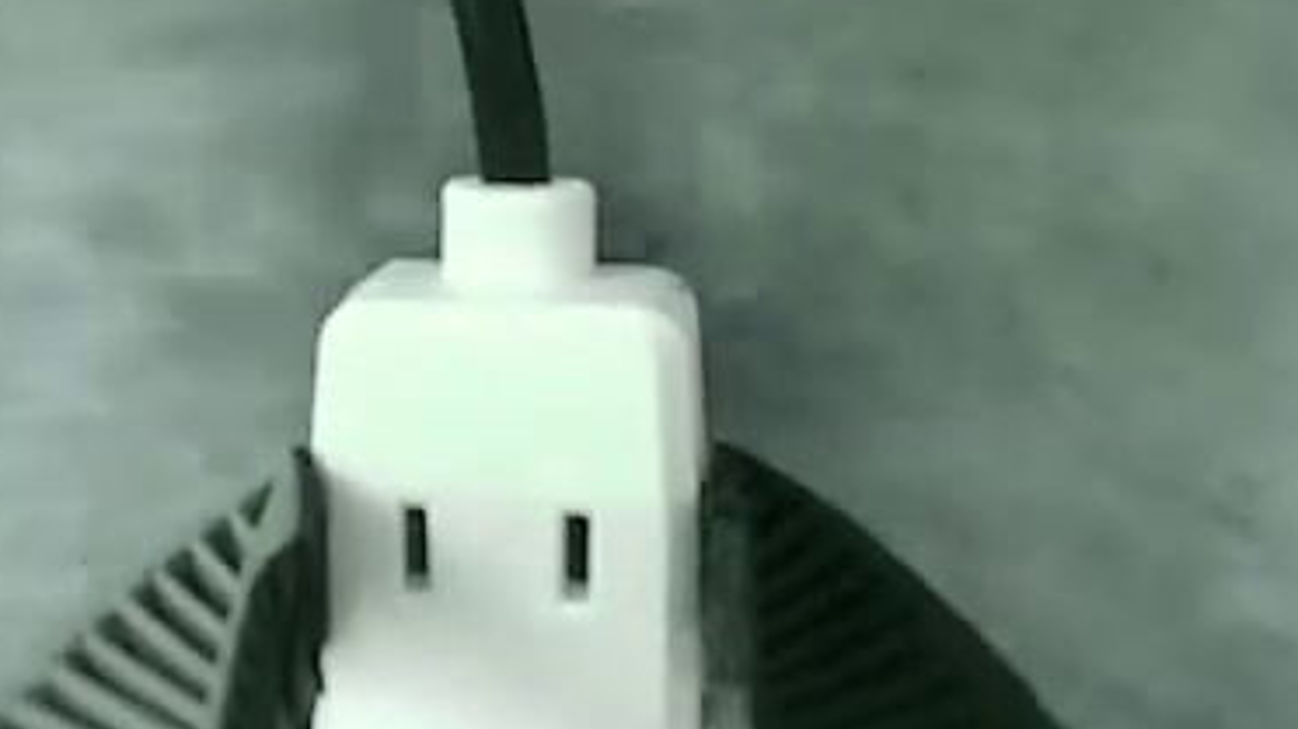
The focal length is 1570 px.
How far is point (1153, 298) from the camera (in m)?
0.131
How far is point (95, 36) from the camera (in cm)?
12.0
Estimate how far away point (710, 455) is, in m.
0.125
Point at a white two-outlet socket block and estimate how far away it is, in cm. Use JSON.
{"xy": [507, 406], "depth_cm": 11.4}
